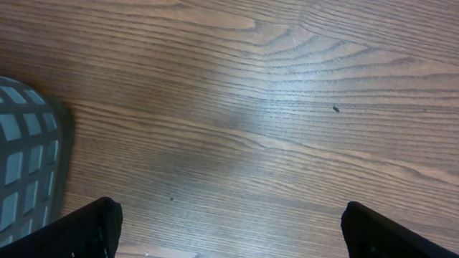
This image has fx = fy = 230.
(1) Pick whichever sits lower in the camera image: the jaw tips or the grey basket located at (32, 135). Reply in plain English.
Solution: In the camera image, the jaw tips appear lower than the grey basket located at (32, 135).
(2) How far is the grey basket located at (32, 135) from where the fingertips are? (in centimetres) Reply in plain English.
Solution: I'd put it at 18.0 centimetres.
